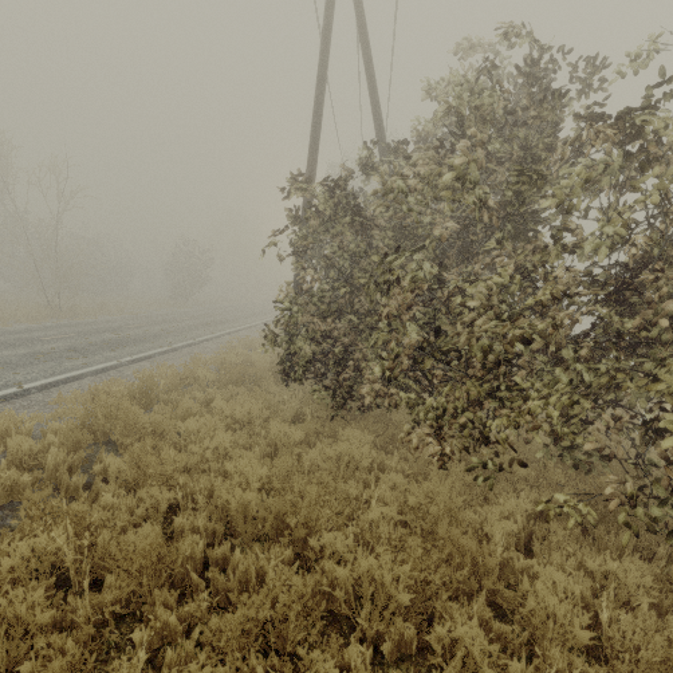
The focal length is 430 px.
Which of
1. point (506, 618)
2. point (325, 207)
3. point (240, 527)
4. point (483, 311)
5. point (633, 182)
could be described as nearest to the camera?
point (506, 618)

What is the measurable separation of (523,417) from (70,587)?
4319 mm

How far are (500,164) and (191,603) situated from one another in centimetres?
660

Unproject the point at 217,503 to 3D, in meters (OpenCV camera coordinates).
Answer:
(-1.27, 1.81, 4.54)

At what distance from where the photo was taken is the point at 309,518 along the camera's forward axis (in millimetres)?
4281

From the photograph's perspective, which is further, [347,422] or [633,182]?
[347,422]

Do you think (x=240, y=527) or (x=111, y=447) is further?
(x=111, y=447)

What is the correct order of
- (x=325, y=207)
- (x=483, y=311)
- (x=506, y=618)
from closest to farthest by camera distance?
1. (x=506, y=618)
2. (x=483, y=311)
3. (x=325, y=207)

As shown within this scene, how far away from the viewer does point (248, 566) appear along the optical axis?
11.8 ft

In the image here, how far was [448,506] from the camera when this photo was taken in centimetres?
417

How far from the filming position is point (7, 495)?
469 cm

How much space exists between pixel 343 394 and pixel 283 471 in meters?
2.19

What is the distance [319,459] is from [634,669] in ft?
13.2

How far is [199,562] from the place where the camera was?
389cm

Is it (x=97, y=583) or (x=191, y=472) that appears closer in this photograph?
(x=97, y=583)

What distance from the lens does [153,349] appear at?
14430 millimetres

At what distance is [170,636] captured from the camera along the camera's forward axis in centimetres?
314

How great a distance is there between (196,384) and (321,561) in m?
6.48

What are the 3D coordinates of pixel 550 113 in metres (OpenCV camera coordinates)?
(2.62, -2.70, 5.40)

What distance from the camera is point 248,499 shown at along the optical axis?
14.3ft

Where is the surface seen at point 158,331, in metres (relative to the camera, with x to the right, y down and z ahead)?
(-7.43, -0.11, 18.38)

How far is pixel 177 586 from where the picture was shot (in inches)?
147

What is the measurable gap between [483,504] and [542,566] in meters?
1.68
